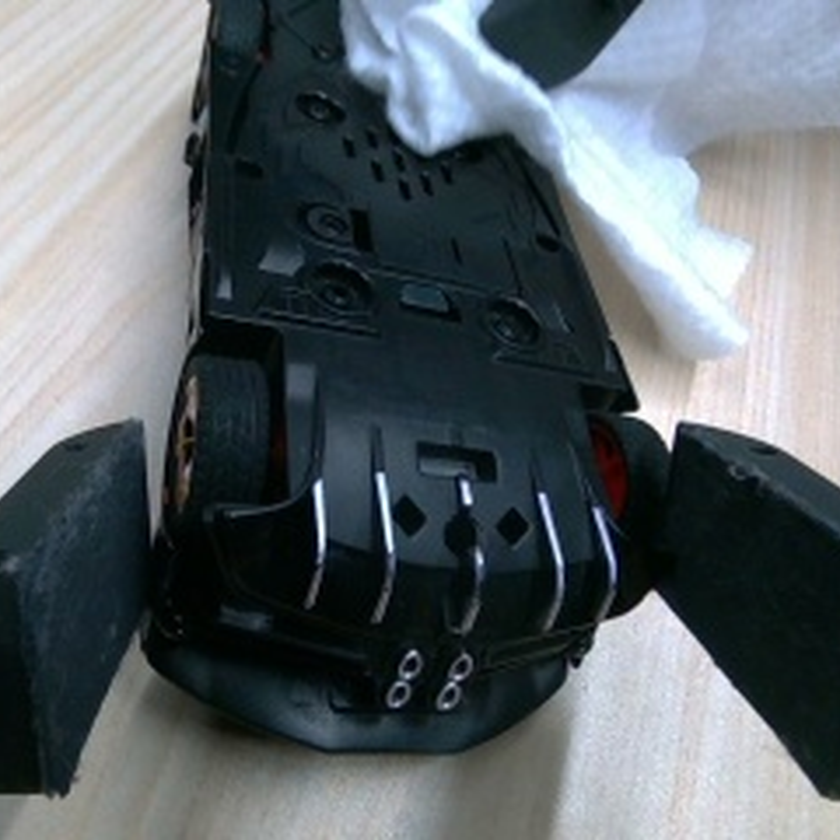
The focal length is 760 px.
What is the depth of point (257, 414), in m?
0.08
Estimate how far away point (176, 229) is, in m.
0.16
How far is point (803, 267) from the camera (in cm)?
18.1
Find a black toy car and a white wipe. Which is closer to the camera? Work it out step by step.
Black toy car: at (397, 558), depth ≈ 7.6 cm
White wipe: at (712, 68), depth ≈ 15.6 cm
Depths: 7.6 < 15.6
Closer to the camera: black toy car
